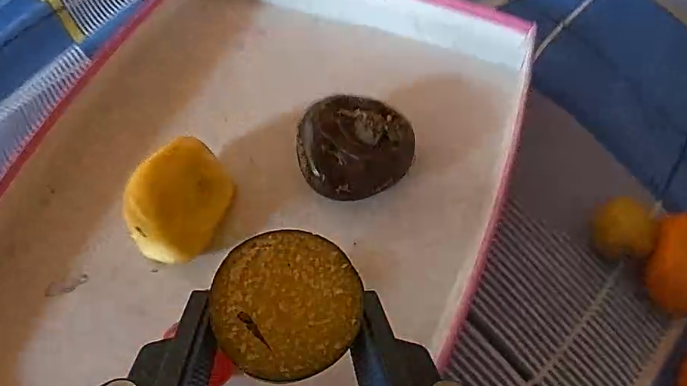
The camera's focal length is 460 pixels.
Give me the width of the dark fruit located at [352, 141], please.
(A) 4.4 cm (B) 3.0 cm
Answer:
(A) 4.4 cm
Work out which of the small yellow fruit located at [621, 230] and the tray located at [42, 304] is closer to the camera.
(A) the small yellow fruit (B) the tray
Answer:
(A) the small yellow fruit
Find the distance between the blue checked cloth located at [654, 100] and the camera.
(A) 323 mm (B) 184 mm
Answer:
(B) 184 mm
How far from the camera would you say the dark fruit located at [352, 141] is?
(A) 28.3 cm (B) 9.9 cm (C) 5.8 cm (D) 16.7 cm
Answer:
(D) 16.7 cm
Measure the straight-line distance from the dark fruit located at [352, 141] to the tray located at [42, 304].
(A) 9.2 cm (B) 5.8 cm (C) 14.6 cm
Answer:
(C) 14.6 cm
